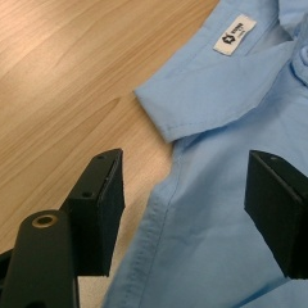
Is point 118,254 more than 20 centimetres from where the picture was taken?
No

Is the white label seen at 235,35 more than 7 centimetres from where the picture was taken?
Yes

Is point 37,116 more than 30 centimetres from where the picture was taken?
No

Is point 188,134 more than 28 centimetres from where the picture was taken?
No

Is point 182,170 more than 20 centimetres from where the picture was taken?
No

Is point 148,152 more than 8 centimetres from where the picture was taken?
Yes

